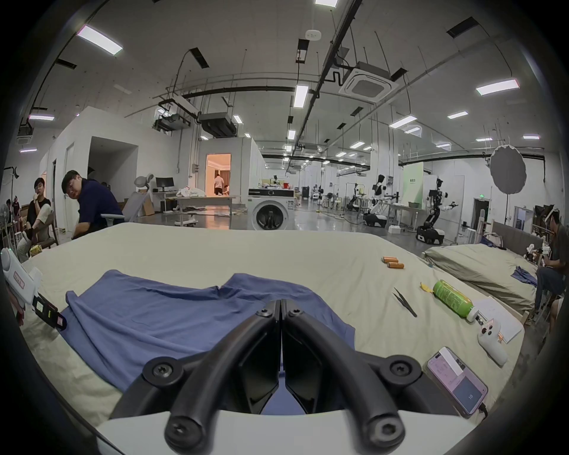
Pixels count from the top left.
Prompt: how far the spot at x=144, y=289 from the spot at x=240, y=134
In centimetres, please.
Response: I get 1002.3 centimetres.

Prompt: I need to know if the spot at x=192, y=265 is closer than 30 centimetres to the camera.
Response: no

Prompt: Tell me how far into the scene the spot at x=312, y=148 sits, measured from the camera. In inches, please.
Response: Approximately 301.6 inches.

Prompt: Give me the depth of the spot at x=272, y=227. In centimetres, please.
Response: Maybe 254.8 centimetres.

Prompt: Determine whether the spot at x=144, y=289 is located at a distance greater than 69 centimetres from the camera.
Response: no

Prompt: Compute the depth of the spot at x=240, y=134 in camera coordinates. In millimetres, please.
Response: Around 8445 millimetres.

